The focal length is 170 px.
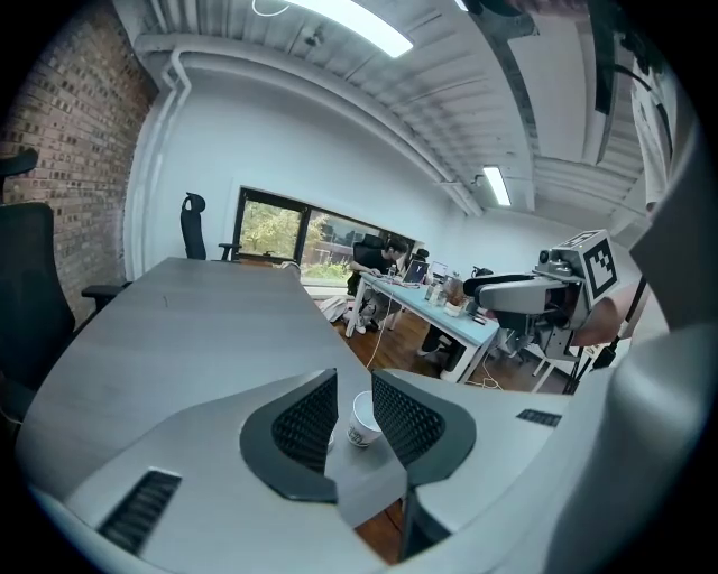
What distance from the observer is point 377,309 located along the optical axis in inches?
68.15

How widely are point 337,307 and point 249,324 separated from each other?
5.296 ft

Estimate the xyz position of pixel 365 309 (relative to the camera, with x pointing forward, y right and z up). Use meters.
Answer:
(1.809, 0.116, -0.279)

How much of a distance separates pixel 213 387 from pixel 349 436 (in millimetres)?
271

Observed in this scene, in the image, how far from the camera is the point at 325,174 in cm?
191.5

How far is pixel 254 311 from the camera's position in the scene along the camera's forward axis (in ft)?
1.758

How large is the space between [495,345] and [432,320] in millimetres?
1964

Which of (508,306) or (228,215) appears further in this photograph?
(228,215)

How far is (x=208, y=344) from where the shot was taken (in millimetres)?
326

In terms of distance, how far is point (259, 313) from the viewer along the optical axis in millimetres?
535

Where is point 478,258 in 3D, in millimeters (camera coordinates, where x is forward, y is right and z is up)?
(3197, 2714, 567)

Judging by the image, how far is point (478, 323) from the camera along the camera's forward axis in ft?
3.432

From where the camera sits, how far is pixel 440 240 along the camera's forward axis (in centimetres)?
383.4

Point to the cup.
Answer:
[362, 418]

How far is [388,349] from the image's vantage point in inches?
70.57

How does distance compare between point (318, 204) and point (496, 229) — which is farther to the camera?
point (496, 229)

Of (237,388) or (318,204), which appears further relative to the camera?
(318,204)

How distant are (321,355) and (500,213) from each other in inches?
171.15
